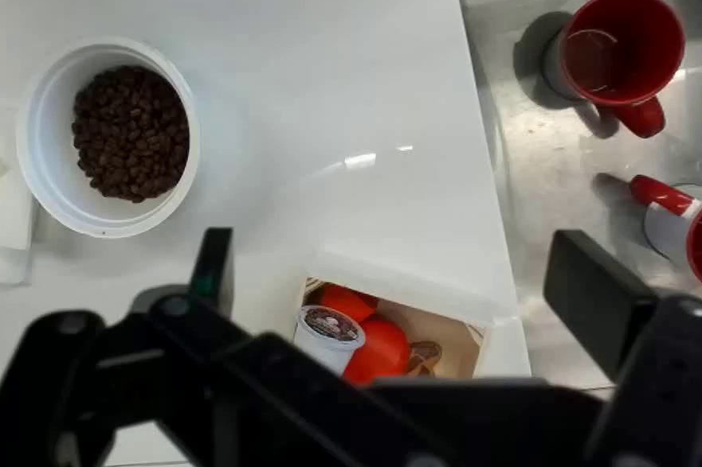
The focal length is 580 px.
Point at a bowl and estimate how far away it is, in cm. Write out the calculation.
Pixel: (102, 217)
Edge pixels: (108, 36), (108, 238)
Apparent size = 238 - 36 = 202 px
Physical size ≈ 15.1 cm
Distance = focal length · physical size / apparent size = 580 · 15.1 / 202 = 43.4 cm
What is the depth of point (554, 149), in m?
0.572
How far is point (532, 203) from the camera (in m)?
0.580
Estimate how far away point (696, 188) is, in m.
0.540
